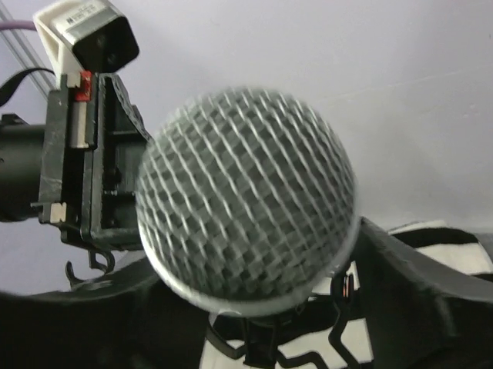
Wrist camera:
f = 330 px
1. How far must the end effector move forward until its tips are level with the striped cloth near (444, 242)?
a) 144 mm
b) 101 mm
c) 292 mm
d) 205 mm
a)
2. Looking down from my wrist, is the striped cloth near (444, 242) off to my left?
a) No
b) Yes
a)
3. How far off is the glitter-black microphone near (249, 215) from whoever took this picture?
a) 109 mm
b) 71 mm
b)
